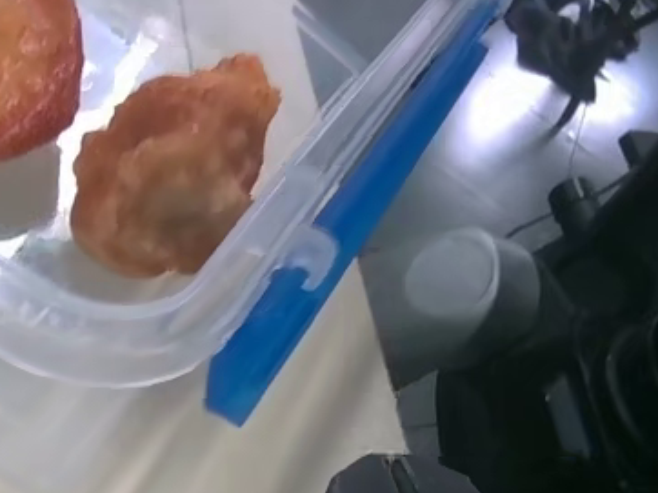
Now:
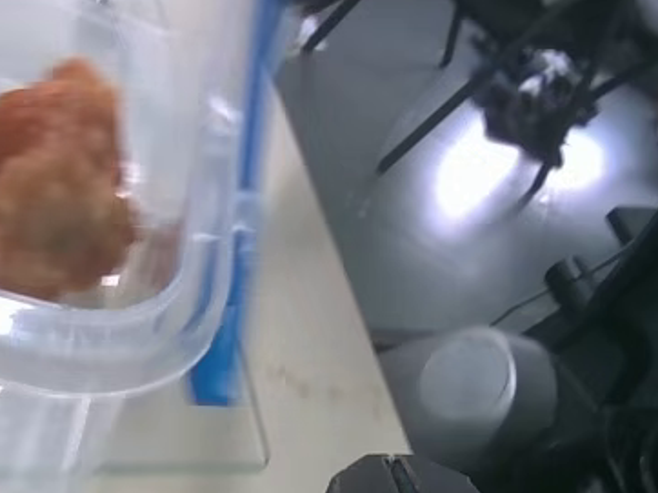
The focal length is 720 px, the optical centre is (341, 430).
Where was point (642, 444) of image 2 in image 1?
[610, 344]
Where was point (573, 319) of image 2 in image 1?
[574, 240]
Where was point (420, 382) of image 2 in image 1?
[407, 277]
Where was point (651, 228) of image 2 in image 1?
[655, 150]
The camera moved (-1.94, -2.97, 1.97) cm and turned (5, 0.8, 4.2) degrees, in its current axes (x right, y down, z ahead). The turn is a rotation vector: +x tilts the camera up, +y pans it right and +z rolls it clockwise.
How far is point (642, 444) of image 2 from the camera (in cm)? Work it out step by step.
Same point in image 1: (610, 344)
Lens distortion: small
With the camera's turn undone = (610, 344) rotated by (-5, -0.8, -4.2) degrees = (592, 389)
Parallax in y = 389 - 444 = -55 px
Pixels from centre = 389 - 430 = -41 px
Depth = (focal length · move down - pixels from centre · move ahead) / parallax = (720 · (-2.97) - (-41) · 1.97) / (-55) = (-2138.4 - (-80.77)) / (-55) = -2057.63 / (-55) = 37.4 cm
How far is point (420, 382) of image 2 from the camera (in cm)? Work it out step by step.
Same point in image 1: (407, 277)
Lens distortion: small
With the camera's turn undone = (407, 277) rotated by (-5, -0.8, -4.2) degrees = (387, 338)
Parallax in y = 338 - 382 = -44 px
Pixels from centre = 338 - 430 = -92 px
Depth = (focal length · move down - pixels from centre · move ahead) / parallax = (720 · (-2.97) - (-92) · 1.97) / (-44) = (-2138.4 - (-181.24)) / (-44) = -1957.16 / (-44) = 44.5 cm
